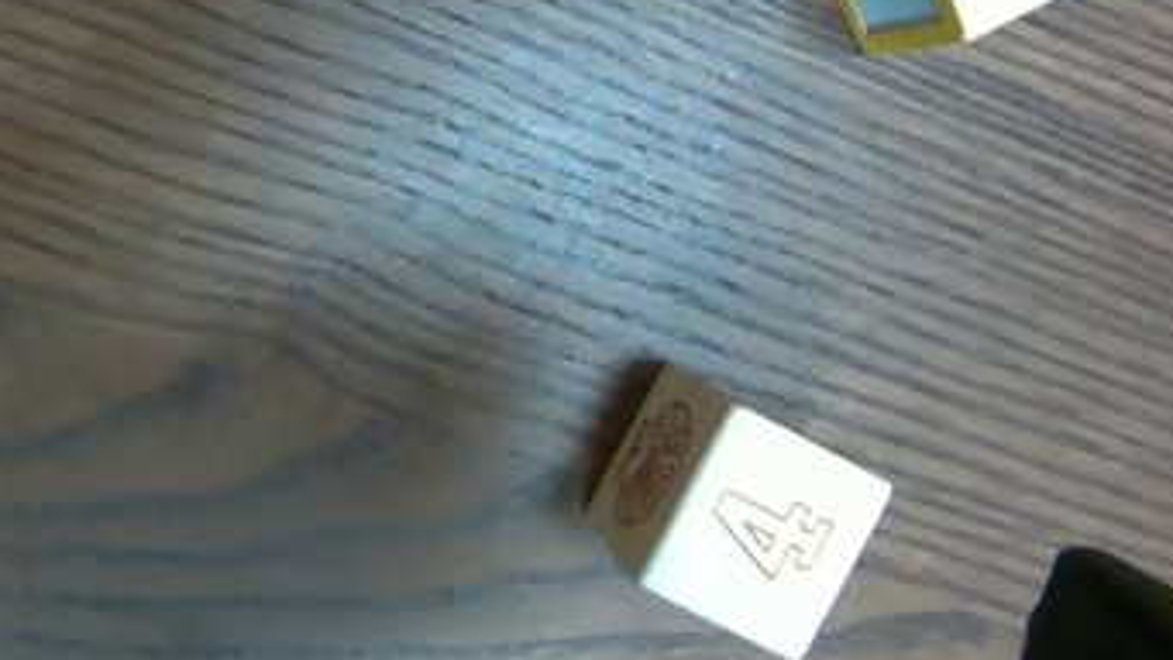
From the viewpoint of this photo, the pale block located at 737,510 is 0.162 m away.
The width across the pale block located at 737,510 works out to 0.039 m.
